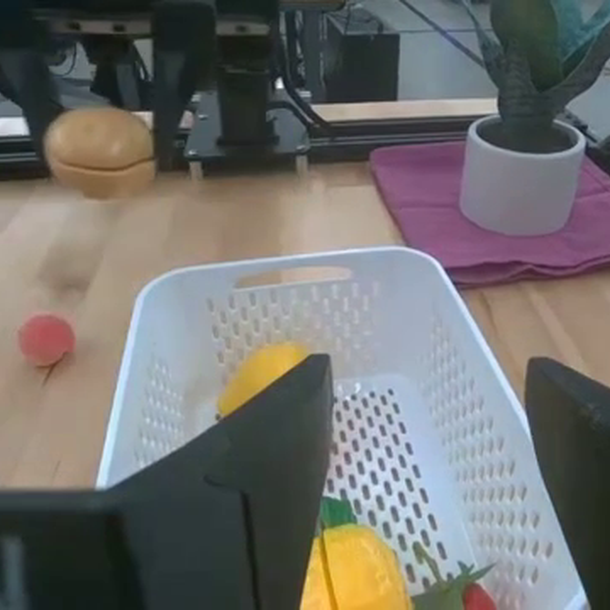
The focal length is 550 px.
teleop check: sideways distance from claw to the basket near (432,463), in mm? right: 20 mm
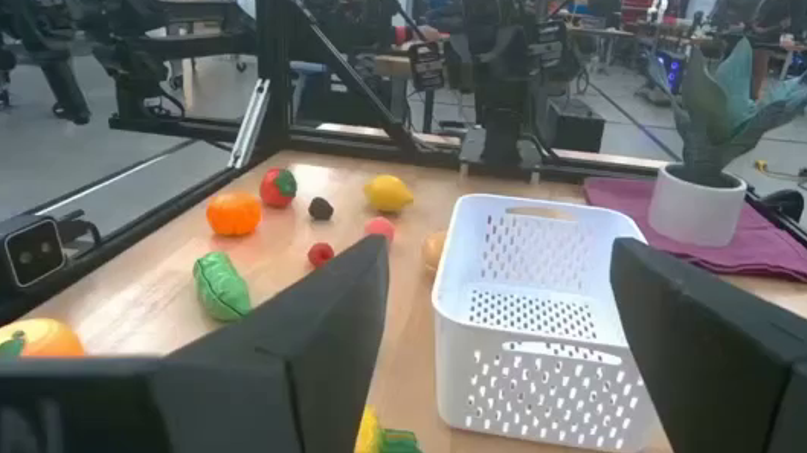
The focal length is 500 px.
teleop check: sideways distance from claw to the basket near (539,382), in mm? right: 40 mm
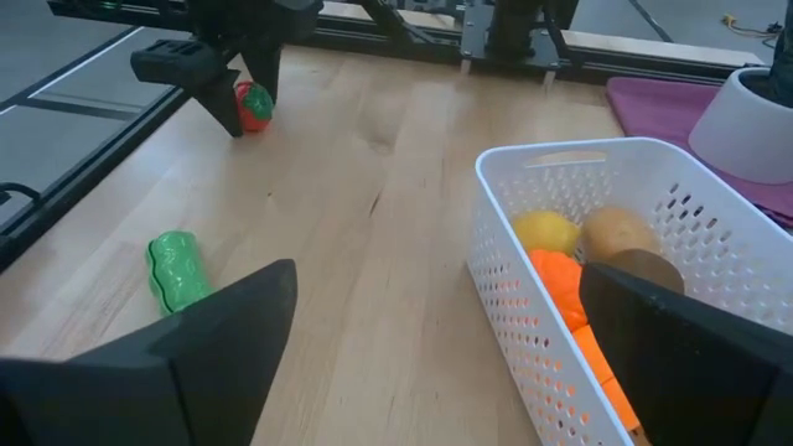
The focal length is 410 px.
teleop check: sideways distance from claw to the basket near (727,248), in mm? right: 189 mm
